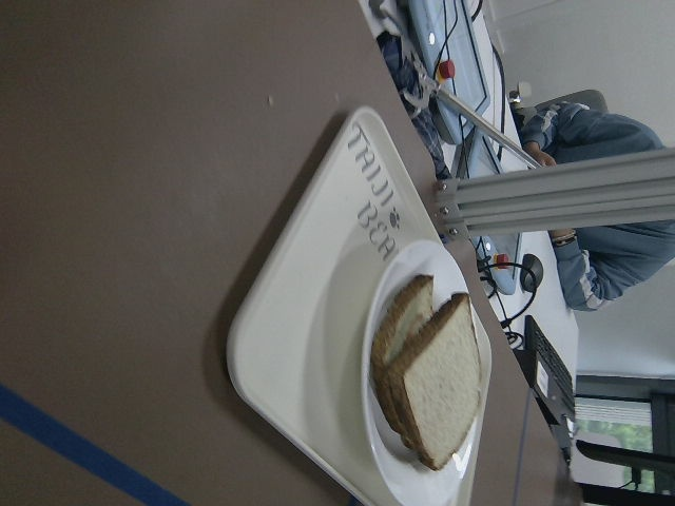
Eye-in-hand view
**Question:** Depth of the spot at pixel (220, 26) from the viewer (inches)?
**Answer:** 11.8

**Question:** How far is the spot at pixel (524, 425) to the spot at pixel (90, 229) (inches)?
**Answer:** 27.7

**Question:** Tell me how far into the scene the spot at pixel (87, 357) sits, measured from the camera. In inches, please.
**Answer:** 8.6

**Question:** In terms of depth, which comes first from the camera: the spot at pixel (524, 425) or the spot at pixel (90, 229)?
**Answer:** spot at pixel (90, 229)

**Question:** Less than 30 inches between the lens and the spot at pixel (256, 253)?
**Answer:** Yes

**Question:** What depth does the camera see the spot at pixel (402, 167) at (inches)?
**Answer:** 17.8

